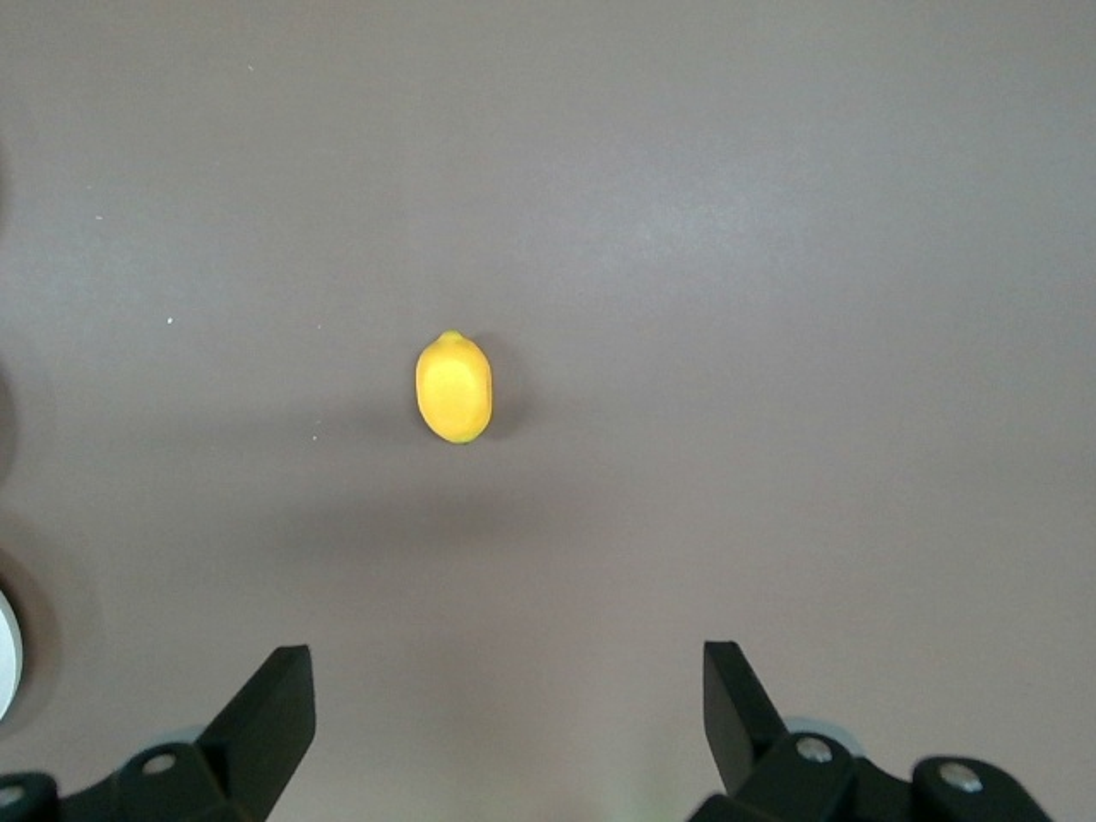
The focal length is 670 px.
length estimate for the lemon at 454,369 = 9 cm
